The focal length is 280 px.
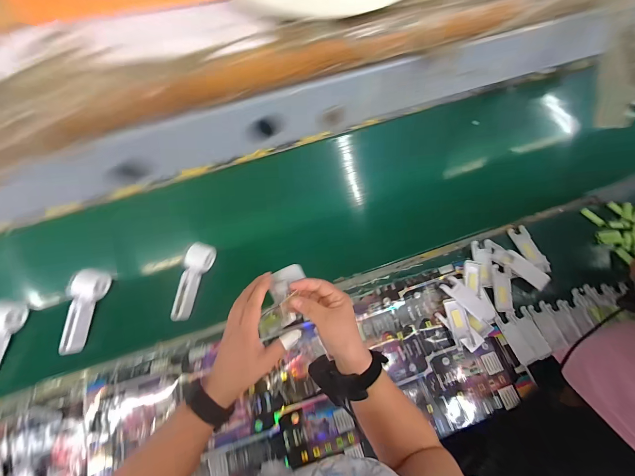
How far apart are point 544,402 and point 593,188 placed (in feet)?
2.090

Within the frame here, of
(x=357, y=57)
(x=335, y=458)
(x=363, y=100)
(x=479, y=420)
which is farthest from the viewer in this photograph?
(x=479, y=420)

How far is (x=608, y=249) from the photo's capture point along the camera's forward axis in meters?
0.653

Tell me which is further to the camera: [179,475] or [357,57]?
[179,475]

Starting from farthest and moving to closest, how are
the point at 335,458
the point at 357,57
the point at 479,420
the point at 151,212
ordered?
the point at 151,212, the point at 479,420, the point at 335,458, the point at 357,57

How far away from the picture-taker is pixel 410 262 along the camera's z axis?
0.661m

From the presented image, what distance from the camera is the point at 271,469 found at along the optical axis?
0.436 m

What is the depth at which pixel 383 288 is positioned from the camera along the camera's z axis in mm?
629

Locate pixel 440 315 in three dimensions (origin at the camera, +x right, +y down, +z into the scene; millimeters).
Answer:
(272, 172, 608)

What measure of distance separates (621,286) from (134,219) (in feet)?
4.742

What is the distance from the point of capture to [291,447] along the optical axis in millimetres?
535

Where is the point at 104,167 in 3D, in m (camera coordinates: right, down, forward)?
(-0.090, -0.030, 0.116)

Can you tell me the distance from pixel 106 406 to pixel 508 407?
80.6cm

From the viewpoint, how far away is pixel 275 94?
0.373ft

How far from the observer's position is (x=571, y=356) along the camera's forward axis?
1.630 feet

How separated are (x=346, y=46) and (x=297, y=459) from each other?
0.654 m

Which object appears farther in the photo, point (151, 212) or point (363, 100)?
point (151, 212)

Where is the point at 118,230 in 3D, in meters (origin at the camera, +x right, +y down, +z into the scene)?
(-0.742, -0.026, 1.023)

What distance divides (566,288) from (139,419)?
0.944 meters

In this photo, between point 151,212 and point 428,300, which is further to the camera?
point 151,212

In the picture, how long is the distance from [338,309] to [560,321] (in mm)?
562

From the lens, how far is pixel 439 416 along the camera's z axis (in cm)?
54.7

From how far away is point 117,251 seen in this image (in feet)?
3.406
